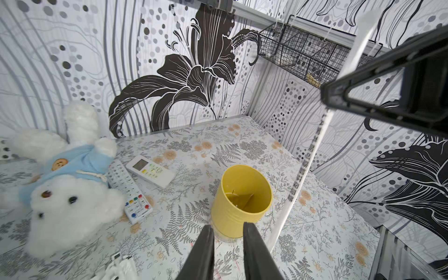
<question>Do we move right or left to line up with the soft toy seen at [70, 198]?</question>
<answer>Left.</answer>
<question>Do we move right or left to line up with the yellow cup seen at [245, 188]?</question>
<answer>Right.</answer>
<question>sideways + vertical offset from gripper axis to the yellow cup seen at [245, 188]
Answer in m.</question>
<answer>0.048 m to the right; 0.201 m down.</answer>
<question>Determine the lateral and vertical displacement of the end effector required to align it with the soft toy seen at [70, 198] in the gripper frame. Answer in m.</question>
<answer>0.278 m to the left; 0.125 m down.</answer>
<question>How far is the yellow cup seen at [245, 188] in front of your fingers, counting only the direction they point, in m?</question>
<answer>Roughly 0.253 m.</answer>
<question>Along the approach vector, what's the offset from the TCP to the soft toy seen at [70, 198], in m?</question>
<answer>Roughly 0.145 m.</answer>
